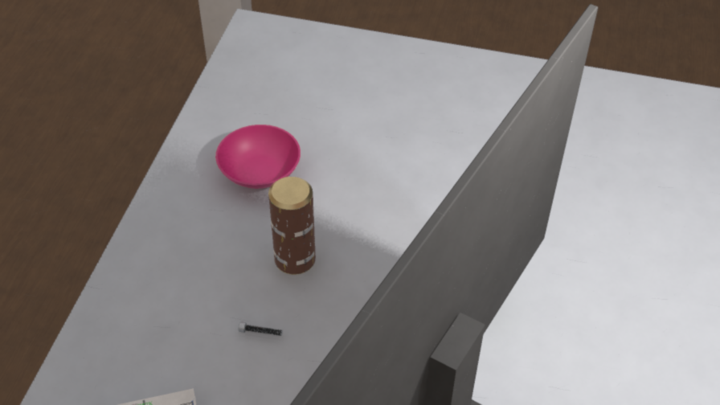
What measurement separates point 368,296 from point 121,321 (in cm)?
30.5

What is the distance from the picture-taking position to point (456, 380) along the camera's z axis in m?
0.85

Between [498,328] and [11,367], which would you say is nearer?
[498,328]

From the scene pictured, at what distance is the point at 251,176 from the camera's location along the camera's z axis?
136.2 centimetres

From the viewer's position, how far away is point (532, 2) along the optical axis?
2864 mm

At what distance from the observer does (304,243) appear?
3.962ft

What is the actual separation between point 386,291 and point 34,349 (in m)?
1.58

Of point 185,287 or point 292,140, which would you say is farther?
point 292,140

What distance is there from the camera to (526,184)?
2.987 feet

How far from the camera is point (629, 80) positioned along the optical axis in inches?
59.36

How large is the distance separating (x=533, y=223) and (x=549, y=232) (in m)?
0.29

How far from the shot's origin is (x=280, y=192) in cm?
116.7

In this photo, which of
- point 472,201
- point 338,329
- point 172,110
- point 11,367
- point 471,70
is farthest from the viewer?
point 172,110

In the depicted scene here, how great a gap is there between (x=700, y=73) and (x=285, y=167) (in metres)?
1.68

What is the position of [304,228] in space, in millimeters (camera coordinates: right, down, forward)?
(-67, 32, 1189)

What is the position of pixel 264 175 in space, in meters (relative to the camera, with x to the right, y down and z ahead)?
(-0.132, -0.037, 1.363)

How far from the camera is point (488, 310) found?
1.00m
